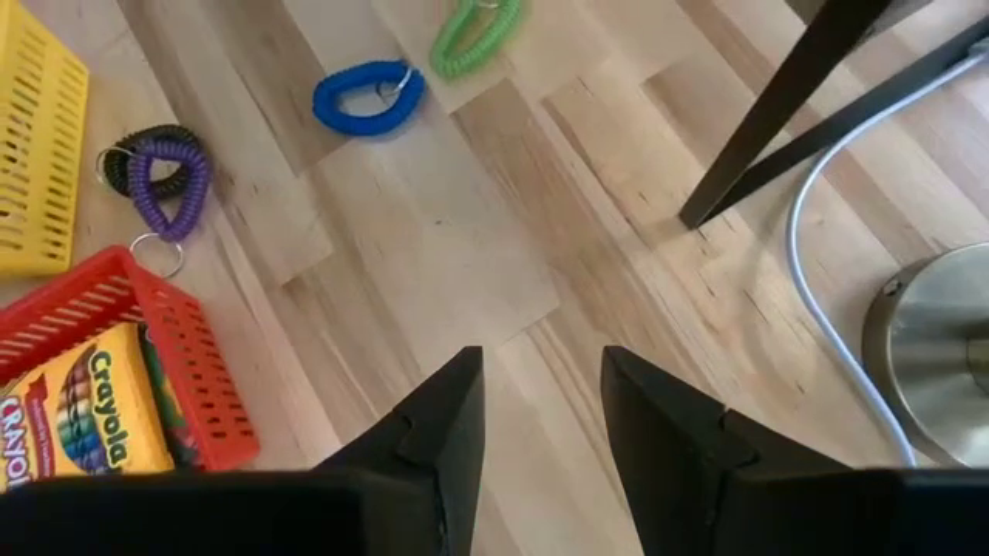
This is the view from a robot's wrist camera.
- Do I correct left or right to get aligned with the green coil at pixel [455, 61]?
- Left.
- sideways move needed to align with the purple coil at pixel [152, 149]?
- Roughly 197 millimetres left.
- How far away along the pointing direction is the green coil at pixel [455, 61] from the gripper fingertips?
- About 198 millimetres, forward only.
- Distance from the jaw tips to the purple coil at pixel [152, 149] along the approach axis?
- Approximately 174 millimetres.
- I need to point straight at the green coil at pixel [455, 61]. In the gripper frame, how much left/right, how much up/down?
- You'd move 38 millimetres left and 71 millimetres up.
